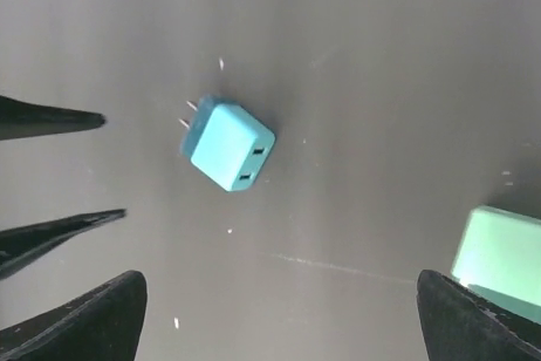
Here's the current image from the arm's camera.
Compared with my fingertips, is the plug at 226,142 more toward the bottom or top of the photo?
top
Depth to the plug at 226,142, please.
0.267m
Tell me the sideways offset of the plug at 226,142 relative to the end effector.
0.034m left
